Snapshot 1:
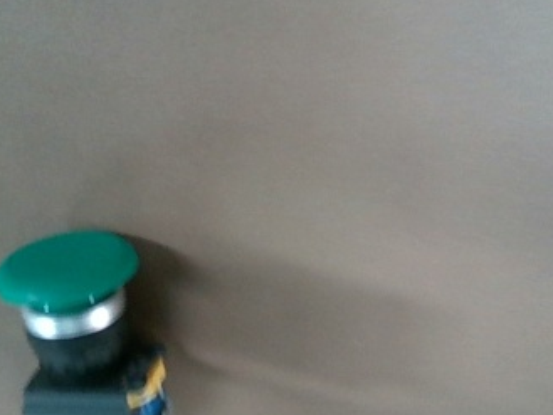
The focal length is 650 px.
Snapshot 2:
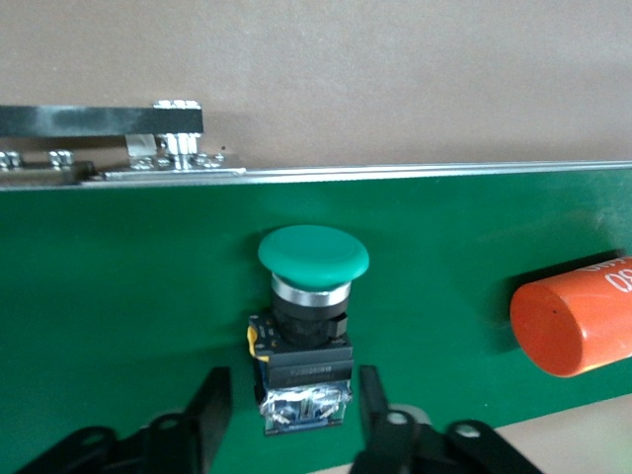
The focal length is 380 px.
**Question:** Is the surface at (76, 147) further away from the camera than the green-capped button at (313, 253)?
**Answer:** Yep.

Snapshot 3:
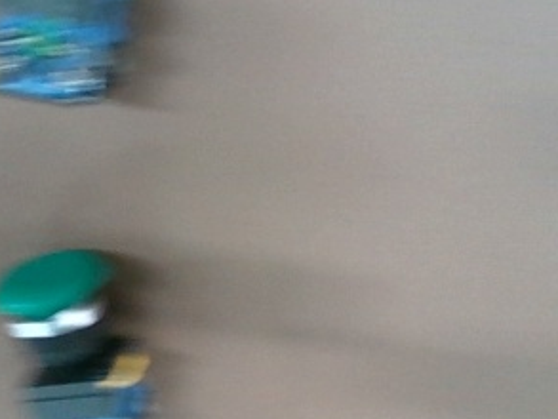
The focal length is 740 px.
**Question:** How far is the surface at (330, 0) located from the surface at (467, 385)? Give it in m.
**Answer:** 0.141 m.

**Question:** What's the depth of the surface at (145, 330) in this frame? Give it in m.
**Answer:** 0.272 m.

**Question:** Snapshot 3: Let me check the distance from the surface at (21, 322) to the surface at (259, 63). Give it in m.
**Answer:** 0.116 m.

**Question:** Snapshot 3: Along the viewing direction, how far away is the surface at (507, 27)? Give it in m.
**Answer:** 0.225 m.

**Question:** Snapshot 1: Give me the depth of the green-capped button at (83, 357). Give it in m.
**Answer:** 0.185 m.

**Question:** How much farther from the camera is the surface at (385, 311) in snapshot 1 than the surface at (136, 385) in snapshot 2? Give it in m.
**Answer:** 0.042 m.

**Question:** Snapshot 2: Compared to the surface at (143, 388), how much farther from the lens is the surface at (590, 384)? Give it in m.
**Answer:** 0.079 m.

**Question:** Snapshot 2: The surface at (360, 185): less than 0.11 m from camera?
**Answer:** Nope.

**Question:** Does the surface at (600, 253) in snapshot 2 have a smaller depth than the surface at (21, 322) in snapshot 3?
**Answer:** Yep.

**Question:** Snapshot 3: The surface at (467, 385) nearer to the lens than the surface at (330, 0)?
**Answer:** Nope.

